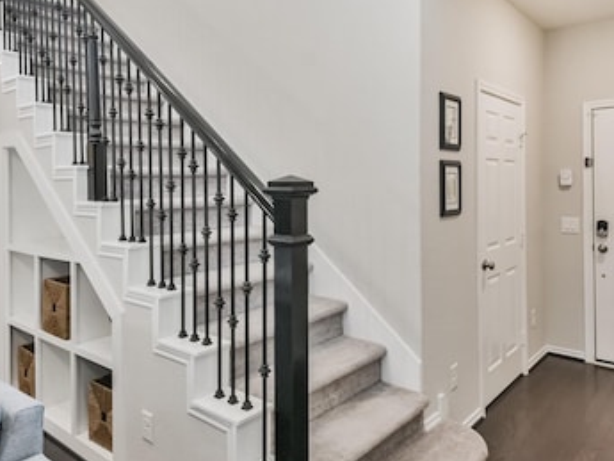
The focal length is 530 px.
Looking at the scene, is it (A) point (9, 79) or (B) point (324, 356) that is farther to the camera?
(A) point (9, 79)

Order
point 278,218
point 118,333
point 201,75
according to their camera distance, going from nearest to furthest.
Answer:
point 278,218, point 118,333, point 201,75

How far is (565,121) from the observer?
420cm

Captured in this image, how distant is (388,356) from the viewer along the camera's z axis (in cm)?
292

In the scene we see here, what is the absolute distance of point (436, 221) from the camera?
2.86 metres

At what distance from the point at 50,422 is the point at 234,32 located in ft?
8.77

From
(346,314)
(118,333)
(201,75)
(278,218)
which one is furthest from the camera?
(201,75)

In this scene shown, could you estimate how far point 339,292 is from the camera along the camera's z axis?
3.14m

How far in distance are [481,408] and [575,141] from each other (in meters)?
2.24

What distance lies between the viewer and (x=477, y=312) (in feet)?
10.9

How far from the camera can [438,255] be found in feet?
9.51

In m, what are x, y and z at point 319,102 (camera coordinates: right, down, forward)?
(0.08, -0.77, 3.09)

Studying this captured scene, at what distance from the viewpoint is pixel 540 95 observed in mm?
4218

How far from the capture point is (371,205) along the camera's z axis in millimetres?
2939

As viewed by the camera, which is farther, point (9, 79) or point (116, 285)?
point (9, 79)

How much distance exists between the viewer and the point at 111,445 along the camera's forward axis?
2.91 meters

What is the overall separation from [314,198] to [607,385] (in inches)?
99.5

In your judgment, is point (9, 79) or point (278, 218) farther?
point (9, 79)

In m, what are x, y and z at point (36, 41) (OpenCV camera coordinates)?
(-1.85, -1.30, 3.55)

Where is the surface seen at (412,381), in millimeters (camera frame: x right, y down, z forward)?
(551, 774, 2854)

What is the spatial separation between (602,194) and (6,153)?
14.3 ft

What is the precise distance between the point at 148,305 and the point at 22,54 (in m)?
2.17

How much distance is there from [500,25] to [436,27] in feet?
3.28
